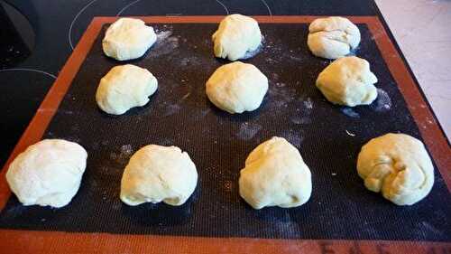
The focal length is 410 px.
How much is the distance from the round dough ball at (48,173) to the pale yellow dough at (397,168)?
Around 11.3 inches, point to point.
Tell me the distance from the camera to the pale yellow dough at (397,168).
Maybe 13.4 inches.
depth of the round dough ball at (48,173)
Estimated at 13.4 inches.
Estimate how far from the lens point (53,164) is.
About 13.5 inches.
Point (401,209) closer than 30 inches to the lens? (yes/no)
Yes
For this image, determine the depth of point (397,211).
Its depth is about 13.5 inches.
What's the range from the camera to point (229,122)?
I'd say 16.0 inches.
